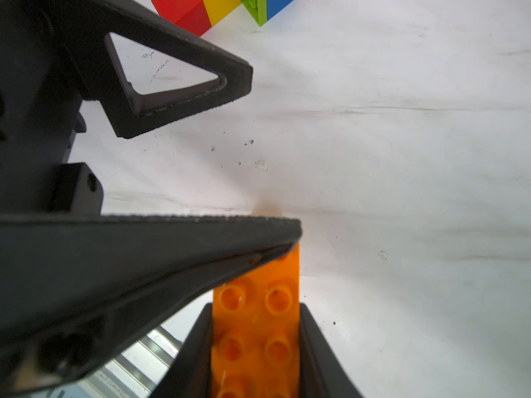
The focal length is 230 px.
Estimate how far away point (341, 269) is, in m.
0.211
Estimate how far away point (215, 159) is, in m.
0.225
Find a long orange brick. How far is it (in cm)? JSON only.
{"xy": [255, 334], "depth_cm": 7.6}
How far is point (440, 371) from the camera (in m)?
0.200
